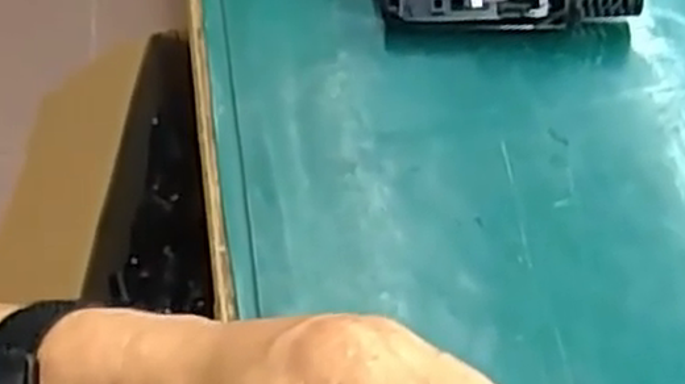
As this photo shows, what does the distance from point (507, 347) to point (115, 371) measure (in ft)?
0.478

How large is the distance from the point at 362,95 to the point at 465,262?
0.099 m

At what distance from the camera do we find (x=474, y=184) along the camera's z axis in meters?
0.406

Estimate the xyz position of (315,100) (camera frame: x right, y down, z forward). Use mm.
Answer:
(-12, -42, 443)

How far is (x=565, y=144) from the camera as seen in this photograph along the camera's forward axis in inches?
16.39

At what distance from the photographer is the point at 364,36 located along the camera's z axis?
0.463 meters

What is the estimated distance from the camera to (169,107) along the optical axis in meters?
1.083

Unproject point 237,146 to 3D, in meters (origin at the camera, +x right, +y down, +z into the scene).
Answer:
(-0.046, -0.020, 0.431)

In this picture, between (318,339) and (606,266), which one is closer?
(318,339)

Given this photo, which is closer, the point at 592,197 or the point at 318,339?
the point at 318,339

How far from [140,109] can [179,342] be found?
32.59 inches

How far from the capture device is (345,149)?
42.2cm

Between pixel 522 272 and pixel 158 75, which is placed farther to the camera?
pixel 158 75

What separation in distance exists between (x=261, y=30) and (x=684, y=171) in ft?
0.694

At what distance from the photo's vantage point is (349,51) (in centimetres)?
45.9

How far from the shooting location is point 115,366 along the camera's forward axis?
0.310m

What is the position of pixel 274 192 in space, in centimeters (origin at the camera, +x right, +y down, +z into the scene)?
(-2.9, 0.0, 41.6)

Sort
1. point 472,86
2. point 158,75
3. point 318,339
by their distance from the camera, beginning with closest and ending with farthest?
point 318,339
point 472,86
point 158,75

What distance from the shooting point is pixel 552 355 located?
361 mm

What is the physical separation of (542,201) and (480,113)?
0.055 meters

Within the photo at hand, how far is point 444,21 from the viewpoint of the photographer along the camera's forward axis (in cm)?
45.6

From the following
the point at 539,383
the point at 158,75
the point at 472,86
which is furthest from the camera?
the point at 158,75

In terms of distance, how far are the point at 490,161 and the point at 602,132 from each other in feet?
0.176
